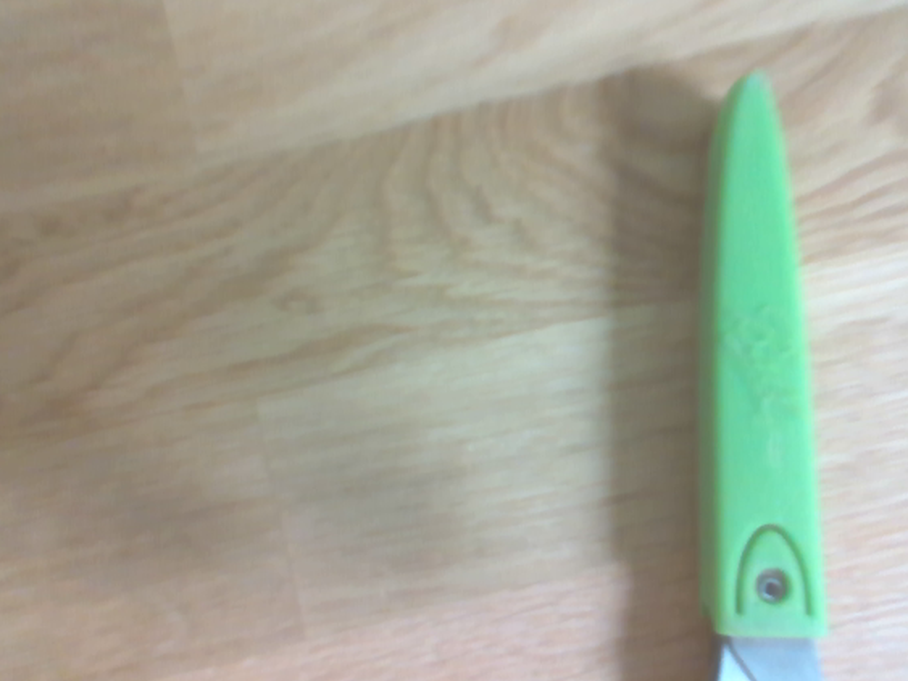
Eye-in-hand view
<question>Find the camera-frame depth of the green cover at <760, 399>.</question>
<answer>around 7.1 inches</answer>
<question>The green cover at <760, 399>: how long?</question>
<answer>around 4.1 inches</answer>
